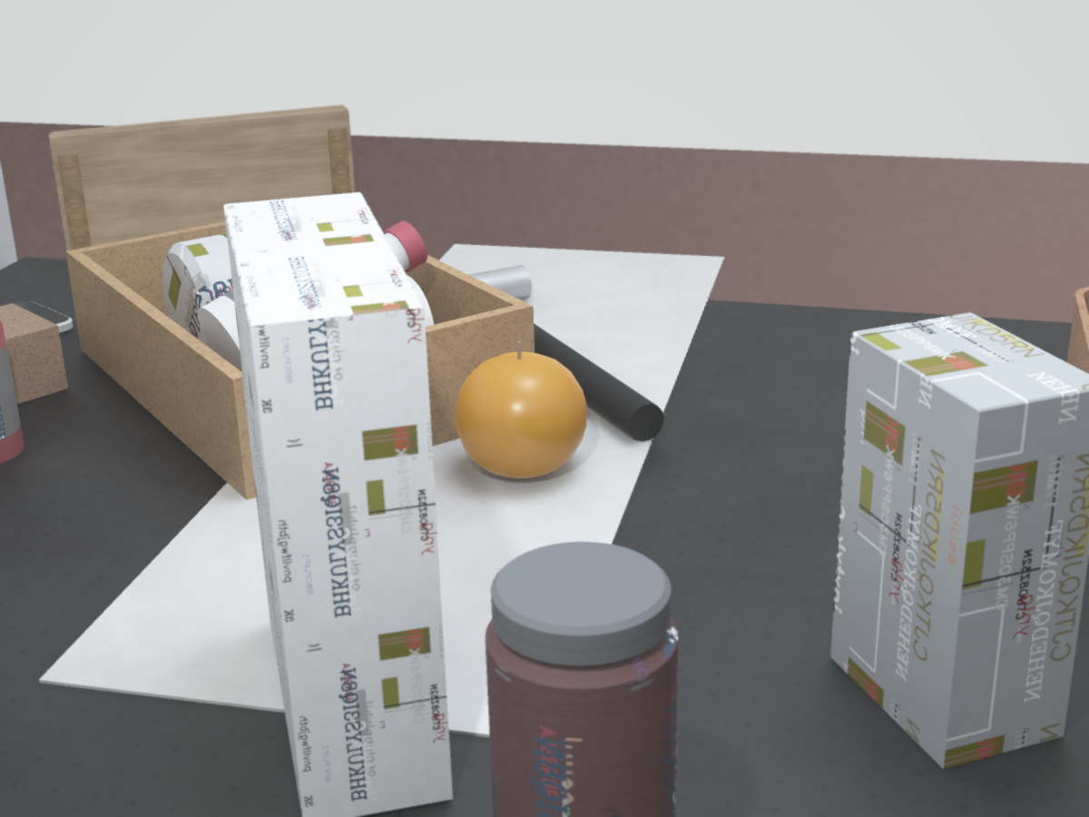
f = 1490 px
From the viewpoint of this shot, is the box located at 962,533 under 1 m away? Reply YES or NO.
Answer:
YES
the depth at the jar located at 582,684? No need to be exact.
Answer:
0.47 m, roughly.
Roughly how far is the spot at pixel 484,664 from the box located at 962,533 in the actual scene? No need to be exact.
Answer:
0.23 m
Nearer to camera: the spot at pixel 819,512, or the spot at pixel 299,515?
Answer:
The spot at pixel 299,515 is closer to the camera.
